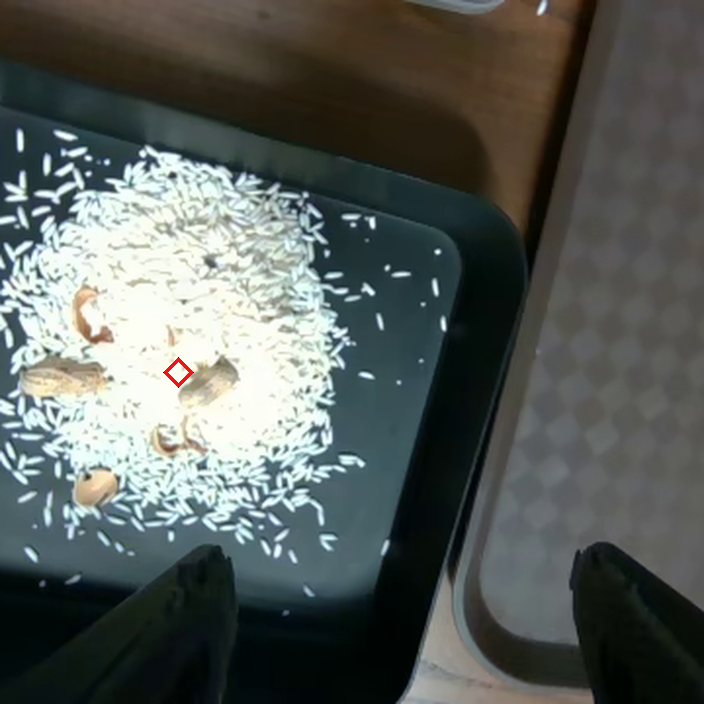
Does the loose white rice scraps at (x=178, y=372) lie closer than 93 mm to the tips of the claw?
no
